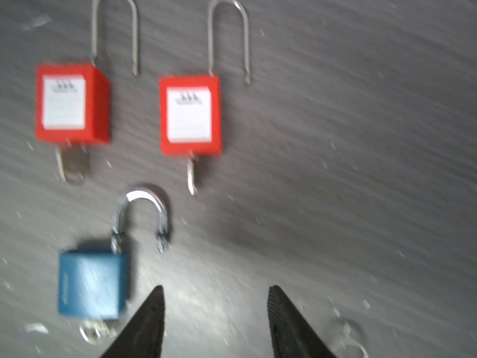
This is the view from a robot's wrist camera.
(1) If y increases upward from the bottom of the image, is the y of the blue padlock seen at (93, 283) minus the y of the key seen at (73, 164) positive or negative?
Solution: Negative.
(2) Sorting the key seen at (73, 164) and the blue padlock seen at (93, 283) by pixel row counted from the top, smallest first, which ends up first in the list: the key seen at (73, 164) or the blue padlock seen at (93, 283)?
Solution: The key.
